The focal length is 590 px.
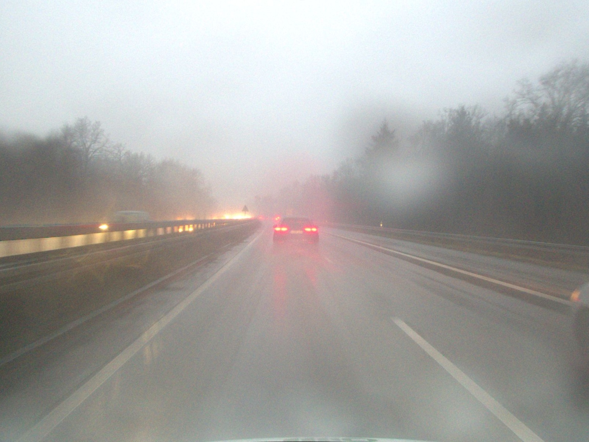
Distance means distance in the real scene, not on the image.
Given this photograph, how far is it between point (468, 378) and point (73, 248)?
24.8 ft

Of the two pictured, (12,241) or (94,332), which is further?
(12,241)

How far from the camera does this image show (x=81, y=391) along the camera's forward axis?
5375 mm

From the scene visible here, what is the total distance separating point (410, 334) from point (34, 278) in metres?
4.72

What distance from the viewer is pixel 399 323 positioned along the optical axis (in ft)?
28.5

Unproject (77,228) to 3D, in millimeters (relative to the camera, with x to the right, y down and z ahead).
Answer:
(-3882, 122, 10664)

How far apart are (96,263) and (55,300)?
1.52 metres

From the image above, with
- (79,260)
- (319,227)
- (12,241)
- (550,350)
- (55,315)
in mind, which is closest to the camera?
(550,350)

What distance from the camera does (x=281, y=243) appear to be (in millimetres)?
22692

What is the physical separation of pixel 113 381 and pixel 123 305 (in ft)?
13.8

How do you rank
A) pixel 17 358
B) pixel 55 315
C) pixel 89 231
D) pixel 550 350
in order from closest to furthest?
1. pixel 17 358
2. pixel 550 350
3. pixel 55 315
4. pixel 89 231

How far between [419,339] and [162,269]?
7882 mm

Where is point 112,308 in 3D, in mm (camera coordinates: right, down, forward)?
(-2898, 1329, 9476)

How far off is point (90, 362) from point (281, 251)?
16.4m

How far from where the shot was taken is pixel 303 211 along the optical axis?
893 inches

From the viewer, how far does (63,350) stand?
7.11 meters

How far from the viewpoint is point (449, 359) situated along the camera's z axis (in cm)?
651

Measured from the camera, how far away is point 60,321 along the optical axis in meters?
7.80

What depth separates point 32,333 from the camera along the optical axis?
6824mm

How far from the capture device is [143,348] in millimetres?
7008

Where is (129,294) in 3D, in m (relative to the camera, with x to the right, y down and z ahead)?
(-3.00, 1.27, 10.82)

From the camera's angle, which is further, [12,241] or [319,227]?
[319,227]

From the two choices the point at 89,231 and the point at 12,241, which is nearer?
the point at 12,241
